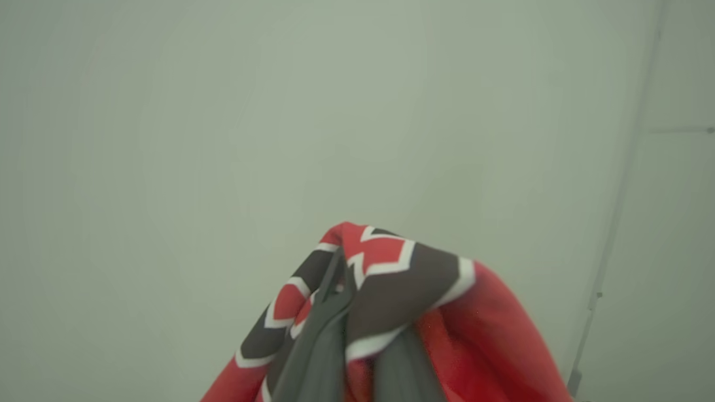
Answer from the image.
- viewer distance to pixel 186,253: 48.1 centimeters
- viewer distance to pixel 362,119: 55.4 centimeters
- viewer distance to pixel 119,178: 42.2 centimeters
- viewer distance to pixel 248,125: 49.5 centimeters
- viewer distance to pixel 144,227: 44.9 centimeters
